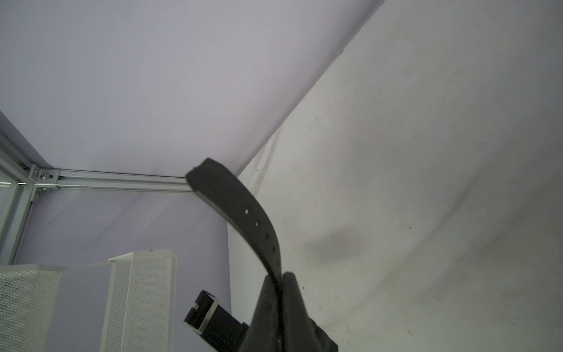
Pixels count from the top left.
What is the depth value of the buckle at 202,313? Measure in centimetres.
14.4 centimetres

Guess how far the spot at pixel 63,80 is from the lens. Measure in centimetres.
23.5 centimetres

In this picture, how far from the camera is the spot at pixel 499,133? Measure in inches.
4.4 inches

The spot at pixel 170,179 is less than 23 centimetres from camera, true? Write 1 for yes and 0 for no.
0

